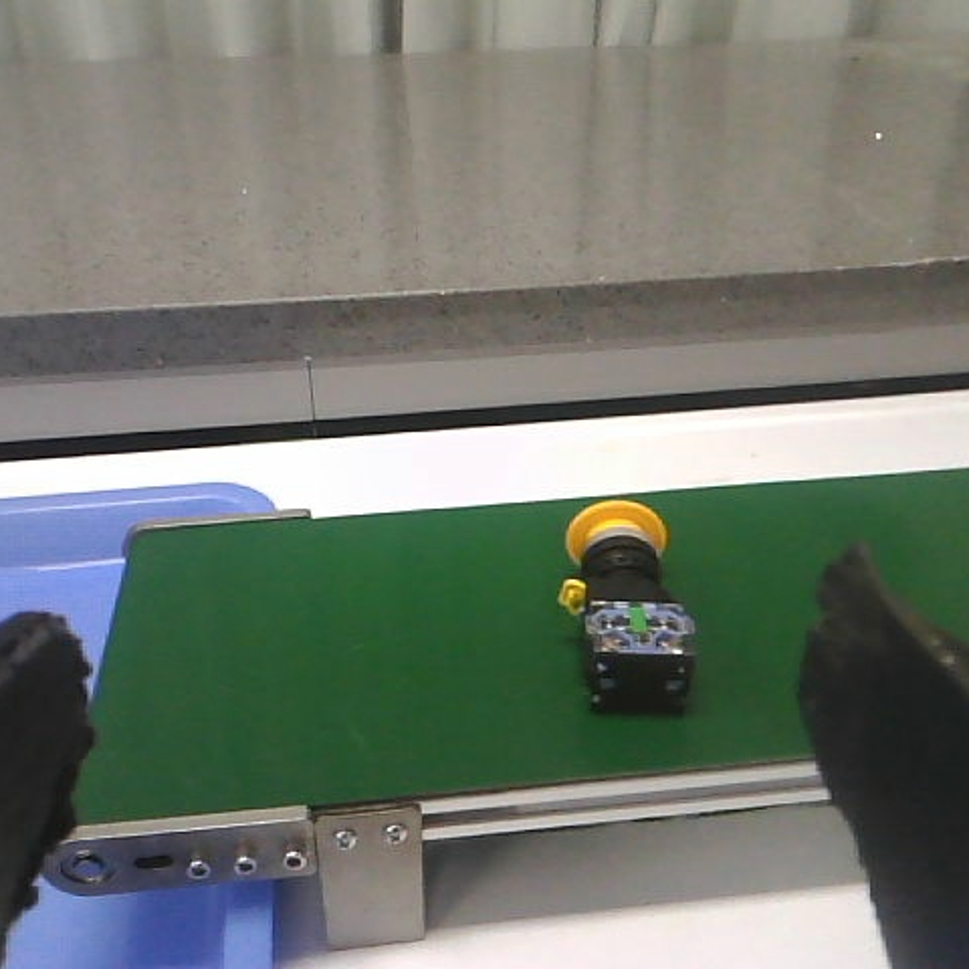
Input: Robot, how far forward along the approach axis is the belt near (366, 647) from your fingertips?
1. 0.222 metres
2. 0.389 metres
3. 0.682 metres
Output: 1
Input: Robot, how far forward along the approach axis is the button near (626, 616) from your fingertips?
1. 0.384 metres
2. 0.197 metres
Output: 2
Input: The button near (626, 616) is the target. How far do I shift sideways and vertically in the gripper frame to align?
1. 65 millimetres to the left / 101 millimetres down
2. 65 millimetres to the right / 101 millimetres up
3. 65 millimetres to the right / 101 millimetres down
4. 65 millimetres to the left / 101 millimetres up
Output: 3
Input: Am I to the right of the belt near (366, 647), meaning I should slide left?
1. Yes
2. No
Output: 1
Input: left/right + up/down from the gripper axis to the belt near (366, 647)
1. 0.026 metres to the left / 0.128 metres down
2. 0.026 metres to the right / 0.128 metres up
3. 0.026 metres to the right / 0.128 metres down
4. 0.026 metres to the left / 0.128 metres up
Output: 1
